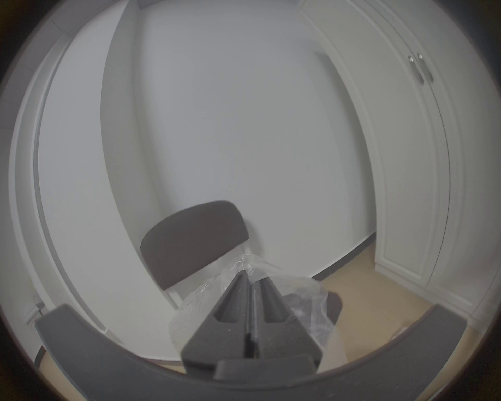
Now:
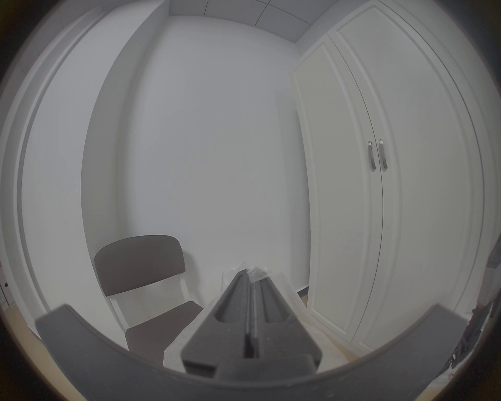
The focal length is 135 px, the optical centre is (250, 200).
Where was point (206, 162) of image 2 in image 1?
[241, 115]
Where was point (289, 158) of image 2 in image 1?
[324, 98]
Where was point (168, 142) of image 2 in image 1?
[193, 104]
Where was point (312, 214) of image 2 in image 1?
[370, 148]
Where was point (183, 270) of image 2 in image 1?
[246, 237]
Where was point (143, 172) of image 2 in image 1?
[174, 142]
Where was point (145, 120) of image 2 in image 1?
[160, 92]
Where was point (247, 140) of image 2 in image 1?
[276, 84]
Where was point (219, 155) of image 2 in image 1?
[253, 105]
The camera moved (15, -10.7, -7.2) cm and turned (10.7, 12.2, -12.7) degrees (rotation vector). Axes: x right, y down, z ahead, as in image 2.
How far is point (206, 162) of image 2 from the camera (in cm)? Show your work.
Match in image 1: (241, 115)
Lens distortion: too large to triangulate
Depth: about 72.7 cm
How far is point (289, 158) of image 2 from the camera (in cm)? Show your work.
Match in image 1: (324, 98)
Lens distortion: too large to triangulate
Depth: about 95.1 cm
